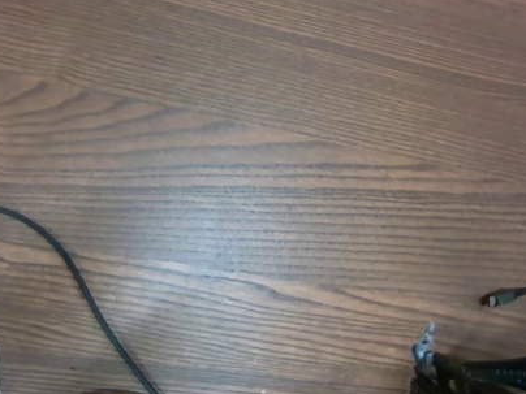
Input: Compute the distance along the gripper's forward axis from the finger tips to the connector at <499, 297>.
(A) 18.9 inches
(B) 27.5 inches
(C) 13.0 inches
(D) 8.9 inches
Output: (D) 8.9 inches
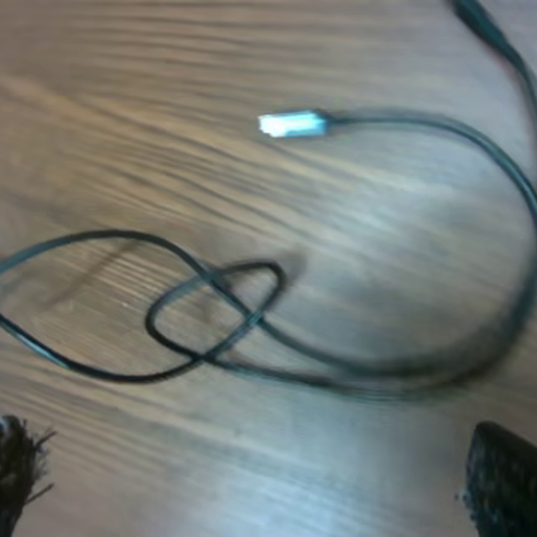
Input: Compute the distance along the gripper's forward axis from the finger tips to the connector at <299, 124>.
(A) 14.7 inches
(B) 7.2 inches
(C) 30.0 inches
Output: (B) 7.2 inches
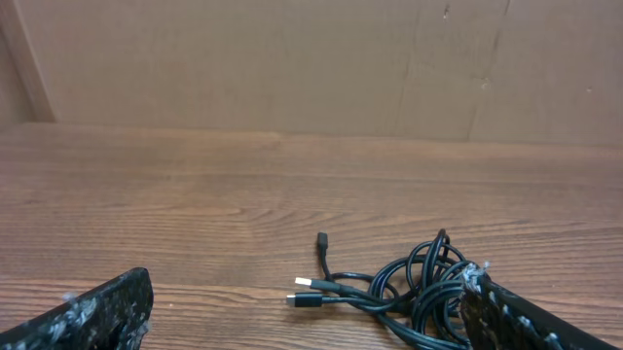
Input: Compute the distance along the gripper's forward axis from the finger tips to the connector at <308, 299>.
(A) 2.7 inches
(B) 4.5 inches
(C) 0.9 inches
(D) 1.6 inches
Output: (B) 4.5 inches
